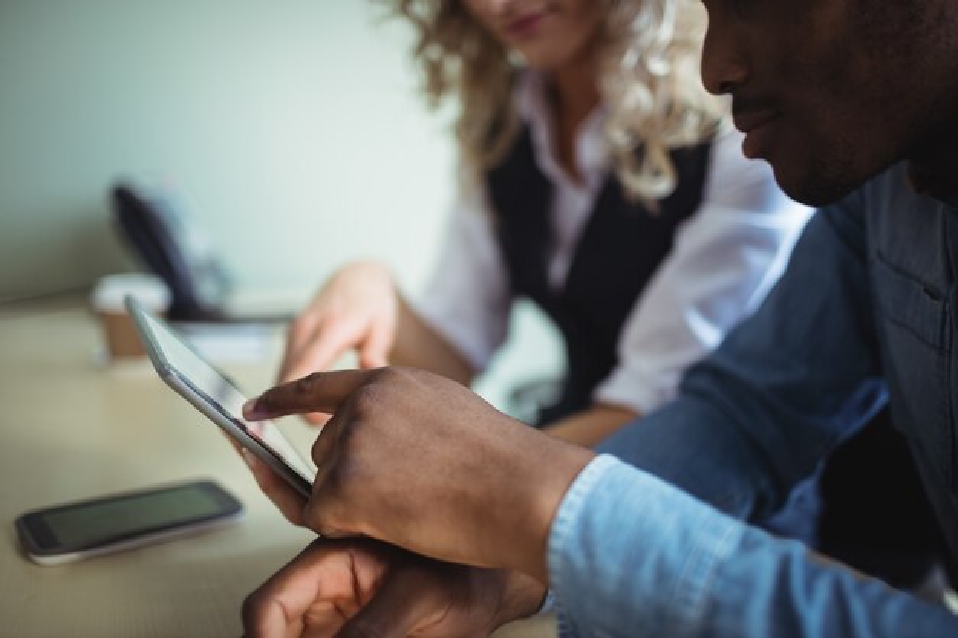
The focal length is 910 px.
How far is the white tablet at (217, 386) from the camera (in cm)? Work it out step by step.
Edge pixels: (130, 316), (314, 477)
Actual size ≈ 15.5 cm
Apparent size = √((314 − 130)² + (477 − 316)²) = 244 px
Depth = focal length × actual size / apparent size = 910 × 15.5 / 244 = 57.8 cm
